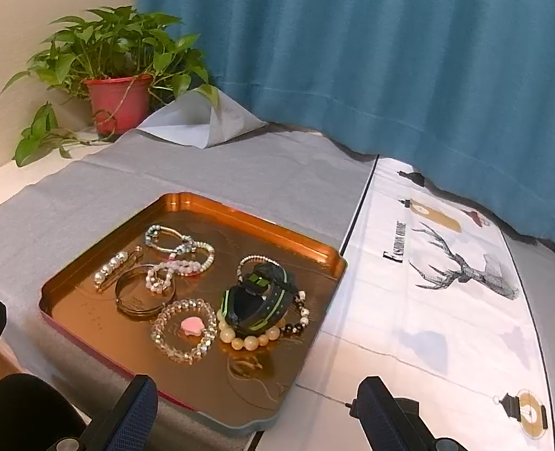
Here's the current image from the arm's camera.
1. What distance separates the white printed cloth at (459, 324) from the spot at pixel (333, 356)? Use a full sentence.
The vector from the white printed cloth at (459, 324) to the spot at pixel (333, 356) has a length of 18.2 centimetres.
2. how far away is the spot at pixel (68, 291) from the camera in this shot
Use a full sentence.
Along the camera's viewing axis, the spot at pixel (68, 291) is 28.4 centimetres out.
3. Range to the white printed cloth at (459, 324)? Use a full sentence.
The range from the camera to the white printed cloth at (459, 324) is 34.2 centimetres.
